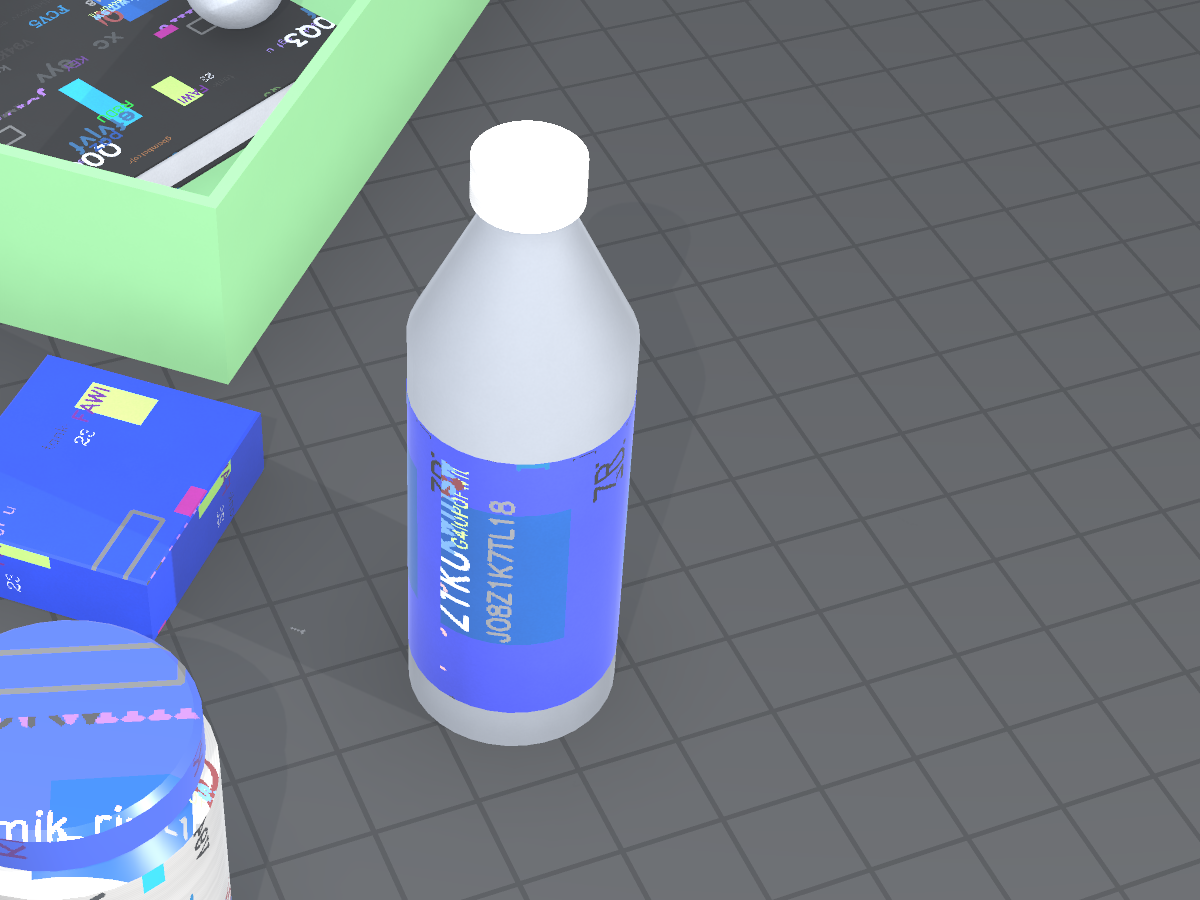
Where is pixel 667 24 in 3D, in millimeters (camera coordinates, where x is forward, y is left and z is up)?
(1028, -27, 171)

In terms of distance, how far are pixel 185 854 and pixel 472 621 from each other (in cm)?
12.9

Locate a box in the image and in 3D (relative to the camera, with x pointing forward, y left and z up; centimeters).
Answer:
(116, 492), at (78.3, 14.8, -1.3)

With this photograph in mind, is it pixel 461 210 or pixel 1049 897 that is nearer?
pixel 1049 897

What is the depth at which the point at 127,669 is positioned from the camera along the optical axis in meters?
0.63

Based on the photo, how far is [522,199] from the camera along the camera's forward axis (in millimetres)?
632

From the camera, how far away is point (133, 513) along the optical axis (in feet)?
2.55

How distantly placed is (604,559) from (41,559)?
6.92 inches

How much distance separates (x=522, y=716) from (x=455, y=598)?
0.05 m

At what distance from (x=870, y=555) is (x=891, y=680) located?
0.174 feet

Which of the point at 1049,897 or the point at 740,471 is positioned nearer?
the point at 1049,897

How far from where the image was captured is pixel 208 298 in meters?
0.84

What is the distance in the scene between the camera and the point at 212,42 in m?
0.97

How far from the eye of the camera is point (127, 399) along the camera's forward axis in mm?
813

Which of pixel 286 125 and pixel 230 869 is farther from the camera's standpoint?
pixel 286 125

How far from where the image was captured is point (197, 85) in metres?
0.95

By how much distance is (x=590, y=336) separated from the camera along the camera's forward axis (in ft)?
2.17

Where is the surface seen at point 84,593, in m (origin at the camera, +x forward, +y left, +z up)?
(0.768, 0.155, -0.043)
